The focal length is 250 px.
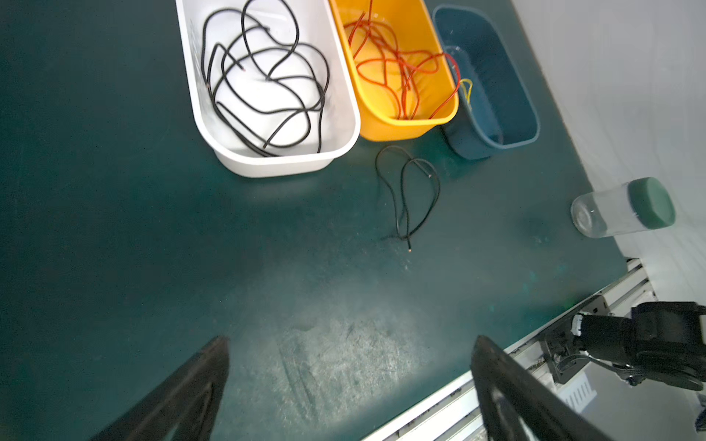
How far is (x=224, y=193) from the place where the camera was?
0.881ft

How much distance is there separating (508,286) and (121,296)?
48.7 centimetres

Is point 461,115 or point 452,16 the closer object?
point 461,115

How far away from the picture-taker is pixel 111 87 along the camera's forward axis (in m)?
0.253

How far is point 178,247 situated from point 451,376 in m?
0.348

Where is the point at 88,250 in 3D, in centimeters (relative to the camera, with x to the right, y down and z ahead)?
(-22.9, 3.1, 21.5)

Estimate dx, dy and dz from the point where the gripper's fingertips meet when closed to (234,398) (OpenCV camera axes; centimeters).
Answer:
(-10.5, 11.0, 13.3)

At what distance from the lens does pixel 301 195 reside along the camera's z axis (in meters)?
0.301

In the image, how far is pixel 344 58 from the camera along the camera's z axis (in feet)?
0.962

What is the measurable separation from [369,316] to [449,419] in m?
0.155

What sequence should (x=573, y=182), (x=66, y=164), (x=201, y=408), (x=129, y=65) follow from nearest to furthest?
1. (x=201, y=408)
2. (x=66, y=164)
3. (x=129, y=65)
4. (x=573, y=182)

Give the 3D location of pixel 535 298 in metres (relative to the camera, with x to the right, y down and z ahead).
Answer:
(0.307, 0.132, 0.403)

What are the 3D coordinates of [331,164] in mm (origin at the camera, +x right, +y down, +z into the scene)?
(-23, -61, 326)

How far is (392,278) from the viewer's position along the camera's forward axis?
31.8cm

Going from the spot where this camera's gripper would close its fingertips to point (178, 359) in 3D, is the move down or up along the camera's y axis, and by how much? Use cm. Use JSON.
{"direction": "down", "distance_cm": 7.2}

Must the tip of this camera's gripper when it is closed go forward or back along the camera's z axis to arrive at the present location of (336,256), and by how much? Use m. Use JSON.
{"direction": "forward", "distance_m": 0.203}

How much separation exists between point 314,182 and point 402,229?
13.5 cm

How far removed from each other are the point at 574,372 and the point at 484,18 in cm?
57.3

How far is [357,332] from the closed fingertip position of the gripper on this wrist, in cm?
20.6

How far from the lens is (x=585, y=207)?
47.7 cm

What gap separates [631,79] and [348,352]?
2.516 ft

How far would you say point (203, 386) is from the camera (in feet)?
0.257

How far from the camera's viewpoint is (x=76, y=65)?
247 mm

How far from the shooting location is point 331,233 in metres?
0.303

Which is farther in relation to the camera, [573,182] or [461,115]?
[573,182]

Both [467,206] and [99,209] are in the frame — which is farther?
[467,206]

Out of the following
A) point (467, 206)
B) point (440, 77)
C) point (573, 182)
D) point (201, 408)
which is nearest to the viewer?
point (201, 408)
